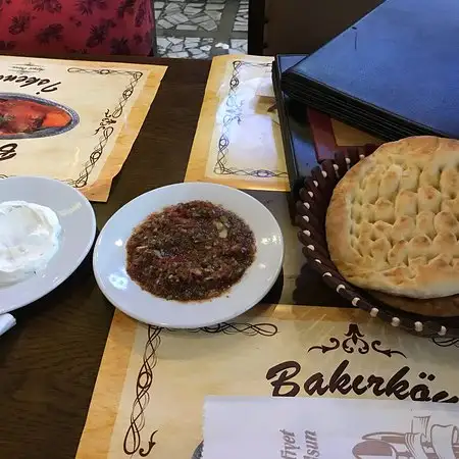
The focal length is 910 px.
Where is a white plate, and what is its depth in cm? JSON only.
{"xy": [176, 309], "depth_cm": 90.1}
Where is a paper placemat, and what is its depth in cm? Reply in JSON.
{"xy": [239, 128], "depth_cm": 116.4}
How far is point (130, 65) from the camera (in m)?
1.281
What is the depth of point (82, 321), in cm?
92.1
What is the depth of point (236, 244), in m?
0.957
